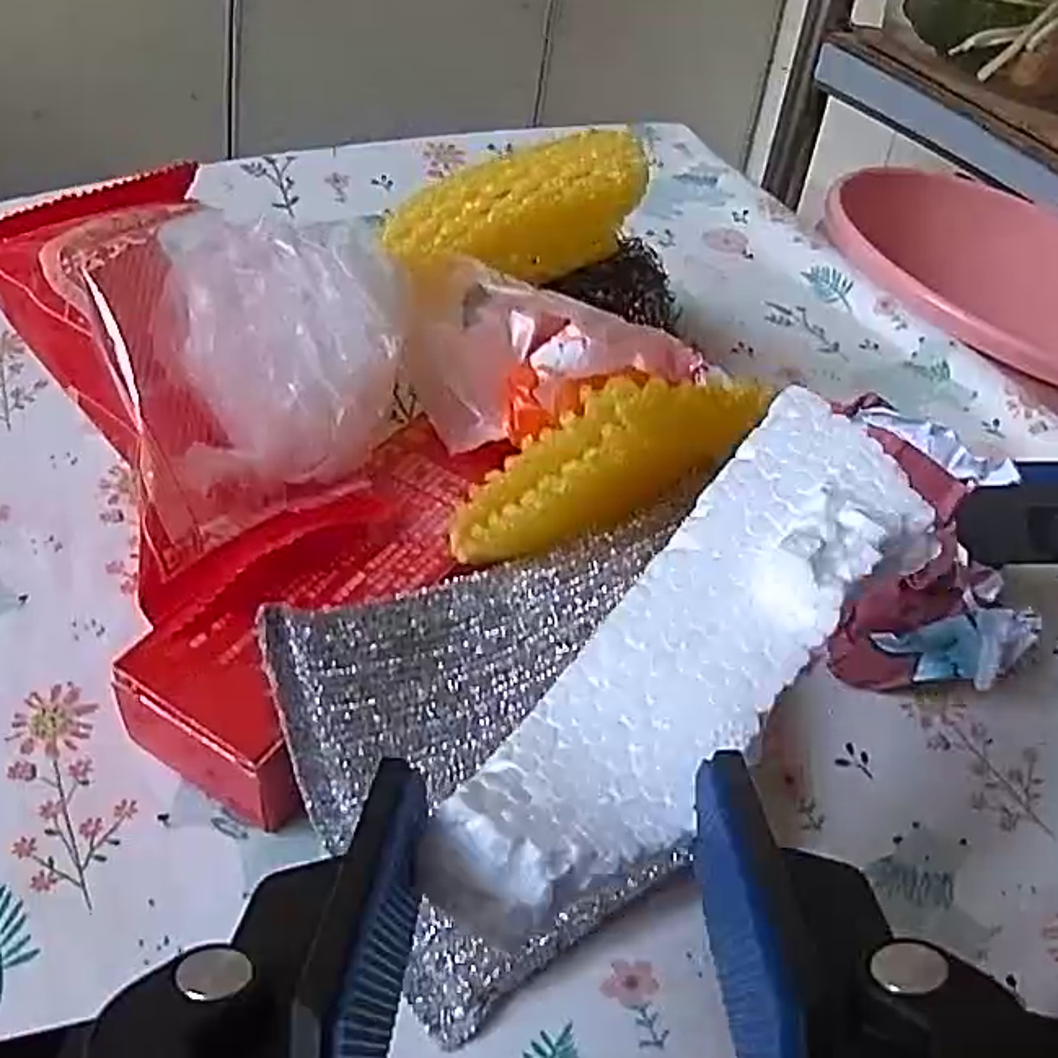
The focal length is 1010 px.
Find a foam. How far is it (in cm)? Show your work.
Location: (687, 633)
Edge pixels: (596, 632), (736, 749)
Size in the image = √((736 - 596)² + (749 - 632)²) = 182 px
Real size ≈ 2.5 cm
Depth = focal length × real size / size in the image = 1010 × 2.5 / 182 = 13.9 cm
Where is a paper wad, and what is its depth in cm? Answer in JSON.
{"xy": [923, 628], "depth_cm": 22.9}
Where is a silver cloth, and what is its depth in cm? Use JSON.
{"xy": [411, 667], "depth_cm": 20.2}
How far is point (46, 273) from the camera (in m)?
0.207
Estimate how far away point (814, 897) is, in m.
0.087
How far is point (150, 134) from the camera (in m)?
0.965
